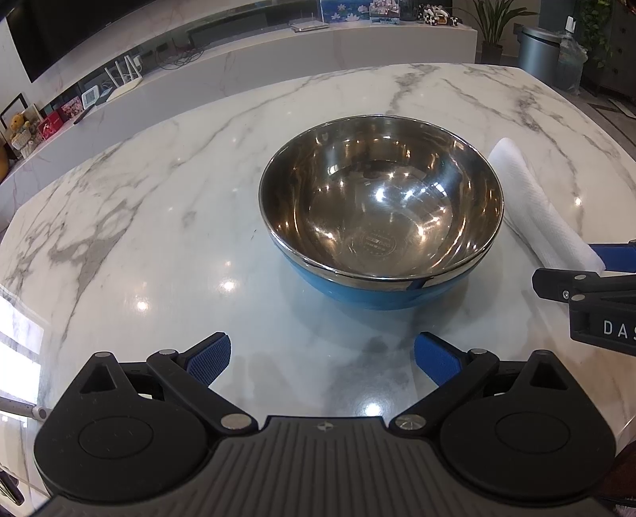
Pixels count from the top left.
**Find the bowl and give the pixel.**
(382, 207)

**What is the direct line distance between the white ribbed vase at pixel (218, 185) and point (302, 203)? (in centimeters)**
I can't see the white ribbed vase here.

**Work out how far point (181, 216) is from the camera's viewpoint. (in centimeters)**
It's 25.5 cm away.

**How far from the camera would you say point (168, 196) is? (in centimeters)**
About 27.7 cm.

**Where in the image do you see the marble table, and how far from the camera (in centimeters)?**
(159, 223), 25.6 cm

